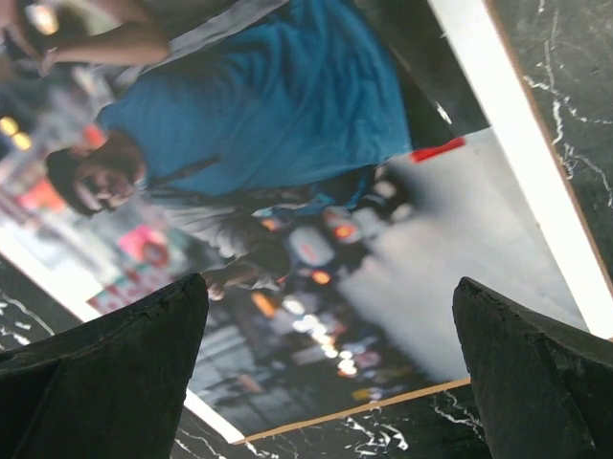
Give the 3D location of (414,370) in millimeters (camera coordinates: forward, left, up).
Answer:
(258, -69, -90)

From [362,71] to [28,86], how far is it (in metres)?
0.16

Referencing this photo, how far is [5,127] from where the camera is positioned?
0.718 ft

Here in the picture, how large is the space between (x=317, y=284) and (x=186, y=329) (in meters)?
0.12

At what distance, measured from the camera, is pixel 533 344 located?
0.09 m

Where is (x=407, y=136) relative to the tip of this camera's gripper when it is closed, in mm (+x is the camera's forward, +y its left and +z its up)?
(30, -36, 60)

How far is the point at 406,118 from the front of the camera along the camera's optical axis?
0.17 metres

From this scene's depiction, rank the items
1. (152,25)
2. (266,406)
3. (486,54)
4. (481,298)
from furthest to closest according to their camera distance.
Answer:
(266,406) → (152,25) → (486,54) → (481,298)

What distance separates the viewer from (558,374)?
76 millimetres

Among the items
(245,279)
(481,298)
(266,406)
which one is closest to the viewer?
(481,298)

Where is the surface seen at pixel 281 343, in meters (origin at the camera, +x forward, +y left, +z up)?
(0.269, 0.016, -0.074)

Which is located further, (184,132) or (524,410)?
(184,132)

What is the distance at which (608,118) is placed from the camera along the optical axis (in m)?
0.16

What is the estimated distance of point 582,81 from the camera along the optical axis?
15.5cm

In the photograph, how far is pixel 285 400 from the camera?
0.30m

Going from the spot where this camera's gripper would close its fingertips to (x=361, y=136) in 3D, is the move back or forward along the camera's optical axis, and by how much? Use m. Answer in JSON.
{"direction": "forward", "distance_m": 0.034}

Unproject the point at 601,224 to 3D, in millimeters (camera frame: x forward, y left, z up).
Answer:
(185, -139, 3)

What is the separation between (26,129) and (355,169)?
0.548 feet

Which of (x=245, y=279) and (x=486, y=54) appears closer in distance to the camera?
(x=486, y=54)

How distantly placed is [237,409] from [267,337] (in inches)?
3.58

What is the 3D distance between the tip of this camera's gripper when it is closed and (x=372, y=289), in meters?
0.09

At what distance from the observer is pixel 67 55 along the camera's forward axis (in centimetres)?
19.1

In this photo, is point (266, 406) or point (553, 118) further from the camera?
point (266, 406)

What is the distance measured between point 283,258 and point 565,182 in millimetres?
143

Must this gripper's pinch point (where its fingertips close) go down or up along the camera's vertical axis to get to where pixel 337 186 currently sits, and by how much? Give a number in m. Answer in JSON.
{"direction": "up", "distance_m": 0.040}

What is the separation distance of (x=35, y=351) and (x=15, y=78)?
173 mm

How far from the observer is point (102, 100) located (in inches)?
7.87
